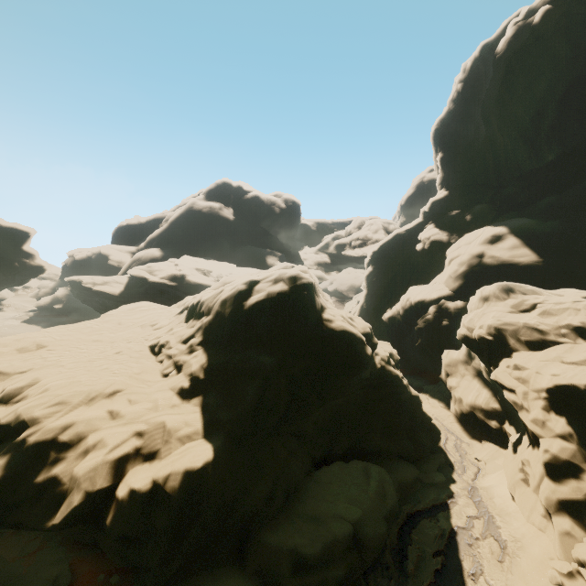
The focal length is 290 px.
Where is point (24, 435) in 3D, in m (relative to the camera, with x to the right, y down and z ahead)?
(-8.48, 4.49, 9.25)

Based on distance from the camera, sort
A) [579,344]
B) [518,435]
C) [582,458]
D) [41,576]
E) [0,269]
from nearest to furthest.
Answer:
[41,576] → [582,458] → [579,344] → [518,435] → [0,269]

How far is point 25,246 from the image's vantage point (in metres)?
34.8

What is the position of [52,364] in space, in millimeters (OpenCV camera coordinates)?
(-10735, 3210, 13086)

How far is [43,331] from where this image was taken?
18000mm

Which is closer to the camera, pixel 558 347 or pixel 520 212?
pixel 558 347

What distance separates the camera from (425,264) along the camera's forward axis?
39.7m

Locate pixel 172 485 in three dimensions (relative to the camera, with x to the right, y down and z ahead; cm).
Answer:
(-340, 545, 828)

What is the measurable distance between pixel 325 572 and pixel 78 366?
12.5 metres

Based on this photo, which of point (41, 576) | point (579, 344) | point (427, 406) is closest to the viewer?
point (41, 576)

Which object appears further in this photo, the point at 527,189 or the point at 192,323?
the point at 527,189

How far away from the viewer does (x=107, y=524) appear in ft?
25.8

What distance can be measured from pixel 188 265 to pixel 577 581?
5444cm

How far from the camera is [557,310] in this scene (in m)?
17.5

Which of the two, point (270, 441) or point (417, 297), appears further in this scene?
point (417, 297)

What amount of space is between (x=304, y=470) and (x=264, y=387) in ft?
14.7

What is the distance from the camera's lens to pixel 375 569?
10.9 meters

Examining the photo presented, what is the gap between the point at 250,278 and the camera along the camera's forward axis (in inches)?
523

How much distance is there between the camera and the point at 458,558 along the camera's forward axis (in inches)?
457

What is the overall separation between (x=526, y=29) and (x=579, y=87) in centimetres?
820

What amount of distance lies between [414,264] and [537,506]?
31.7 meters

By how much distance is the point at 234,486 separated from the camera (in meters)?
9.45

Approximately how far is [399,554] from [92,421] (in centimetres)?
1259
